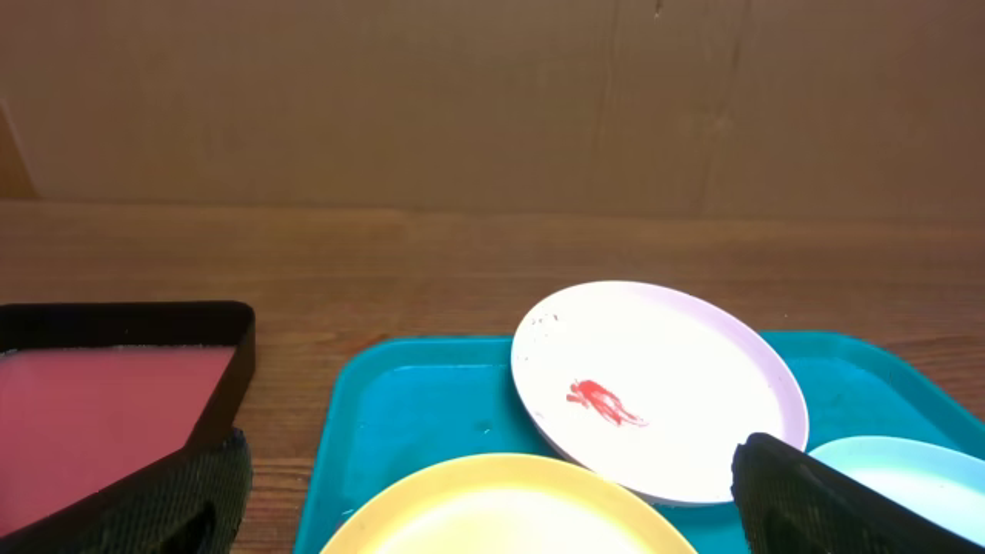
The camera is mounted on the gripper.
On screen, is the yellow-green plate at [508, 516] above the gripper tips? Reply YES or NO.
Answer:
NO
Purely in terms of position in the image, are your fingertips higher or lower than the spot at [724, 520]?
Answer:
higher
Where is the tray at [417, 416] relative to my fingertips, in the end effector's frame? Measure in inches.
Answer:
left by 1.9 inches; down by 5.7 inches; forward by 6.9 inches
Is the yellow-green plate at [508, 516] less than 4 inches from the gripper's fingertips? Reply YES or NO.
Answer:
NO
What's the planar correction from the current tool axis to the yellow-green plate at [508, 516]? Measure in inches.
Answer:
right by 0.3 inches; down by 5.9 inches
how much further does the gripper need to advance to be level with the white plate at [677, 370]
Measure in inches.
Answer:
8.6 inches
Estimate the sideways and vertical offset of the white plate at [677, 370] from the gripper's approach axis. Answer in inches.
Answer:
right by 5.1 inches; down by 5.6 inches
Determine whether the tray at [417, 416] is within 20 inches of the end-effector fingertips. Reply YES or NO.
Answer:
YES
